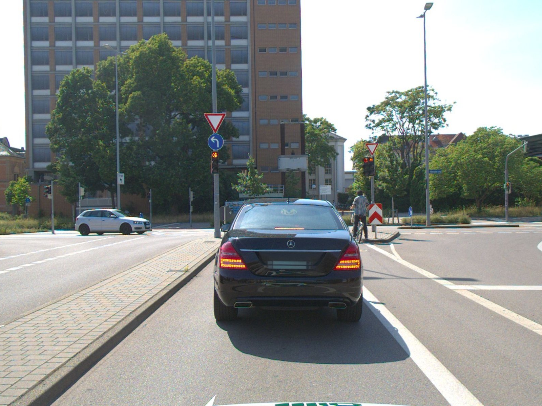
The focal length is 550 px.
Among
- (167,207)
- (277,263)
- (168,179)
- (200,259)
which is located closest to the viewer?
(277,263)

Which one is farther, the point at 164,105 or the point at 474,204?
the point at 164,105

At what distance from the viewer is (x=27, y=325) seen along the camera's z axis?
20.4 ft

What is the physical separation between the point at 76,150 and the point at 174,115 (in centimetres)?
1831

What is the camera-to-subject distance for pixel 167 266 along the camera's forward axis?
11784 mm

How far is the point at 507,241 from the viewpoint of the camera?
766 inches

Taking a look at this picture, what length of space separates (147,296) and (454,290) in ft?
16.8

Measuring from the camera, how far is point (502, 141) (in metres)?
48.9

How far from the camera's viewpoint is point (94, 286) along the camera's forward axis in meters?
9.08

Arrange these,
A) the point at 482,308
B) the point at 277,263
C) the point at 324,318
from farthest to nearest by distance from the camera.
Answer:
the point at 482,308, the point at 324,318, the point at 277,263

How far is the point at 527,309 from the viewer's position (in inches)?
304

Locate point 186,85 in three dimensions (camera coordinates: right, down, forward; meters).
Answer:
(-9.21, -12.18, 59.86)

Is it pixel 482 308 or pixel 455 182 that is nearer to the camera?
pixel 482 308

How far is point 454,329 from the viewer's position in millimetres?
6565

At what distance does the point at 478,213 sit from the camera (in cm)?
5256

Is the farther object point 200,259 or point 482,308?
point 200,259

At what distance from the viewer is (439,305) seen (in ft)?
26.1

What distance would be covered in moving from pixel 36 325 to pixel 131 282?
329 cm

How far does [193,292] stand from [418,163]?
71793 mm

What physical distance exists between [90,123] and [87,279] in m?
50.4

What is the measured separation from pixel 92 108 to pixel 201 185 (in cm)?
1445

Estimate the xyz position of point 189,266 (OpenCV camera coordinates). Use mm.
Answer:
(-1611, 1197, 10949)

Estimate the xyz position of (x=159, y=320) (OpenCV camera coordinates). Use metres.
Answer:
(-1.40, 1.41, 6.93)
